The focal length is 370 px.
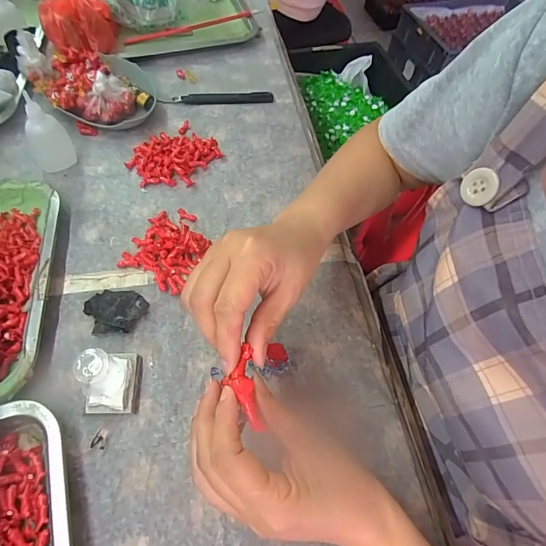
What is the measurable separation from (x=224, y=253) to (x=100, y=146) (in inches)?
12.74

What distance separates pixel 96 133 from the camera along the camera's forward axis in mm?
455

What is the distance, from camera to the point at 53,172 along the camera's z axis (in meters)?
0.416

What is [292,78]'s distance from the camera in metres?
0.555

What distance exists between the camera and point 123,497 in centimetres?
27.3

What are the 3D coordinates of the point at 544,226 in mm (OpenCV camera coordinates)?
(152, -27, 234)

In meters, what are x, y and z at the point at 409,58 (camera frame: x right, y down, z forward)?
(0.568, -0.922, 1.663)

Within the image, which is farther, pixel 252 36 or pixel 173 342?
pixel 252 36

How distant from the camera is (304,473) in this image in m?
0.214

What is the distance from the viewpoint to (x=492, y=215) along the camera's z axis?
0.835 feet

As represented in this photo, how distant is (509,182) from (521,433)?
0.148 meters

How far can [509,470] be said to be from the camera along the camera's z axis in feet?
0.805

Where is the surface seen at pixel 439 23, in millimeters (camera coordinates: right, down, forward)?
(702, -1080, 1693)

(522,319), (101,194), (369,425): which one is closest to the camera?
(522,319)

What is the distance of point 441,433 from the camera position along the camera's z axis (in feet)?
1.170

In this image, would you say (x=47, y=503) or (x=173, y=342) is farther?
(x=173, y=342)

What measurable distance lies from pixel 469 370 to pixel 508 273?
0.072 m

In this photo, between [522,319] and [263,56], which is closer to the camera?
[522,319]

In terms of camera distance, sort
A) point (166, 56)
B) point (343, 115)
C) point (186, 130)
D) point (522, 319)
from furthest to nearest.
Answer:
point (343, 115), point (166, 56), point (186, 130), point (522, 319)

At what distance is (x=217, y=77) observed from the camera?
532mm

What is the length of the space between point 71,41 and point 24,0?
0.658 feet

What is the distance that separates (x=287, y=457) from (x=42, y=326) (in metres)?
0.248

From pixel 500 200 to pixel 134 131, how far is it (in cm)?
40.8
